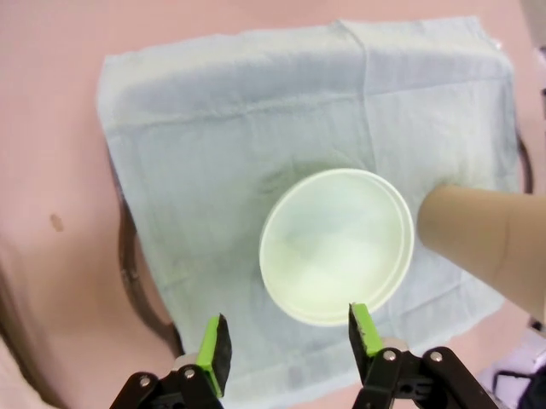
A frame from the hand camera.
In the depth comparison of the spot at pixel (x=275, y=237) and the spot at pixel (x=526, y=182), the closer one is the spot at pixel (x=275, y=237).
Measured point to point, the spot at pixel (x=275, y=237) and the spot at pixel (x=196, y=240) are 6.3 cm apart.
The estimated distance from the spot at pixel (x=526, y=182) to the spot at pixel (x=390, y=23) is 28.1 cm.
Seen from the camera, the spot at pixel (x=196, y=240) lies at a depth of 23.5 cm.
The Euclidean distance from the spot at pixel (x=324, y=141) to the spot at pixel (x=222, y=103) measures 8.8 cm.
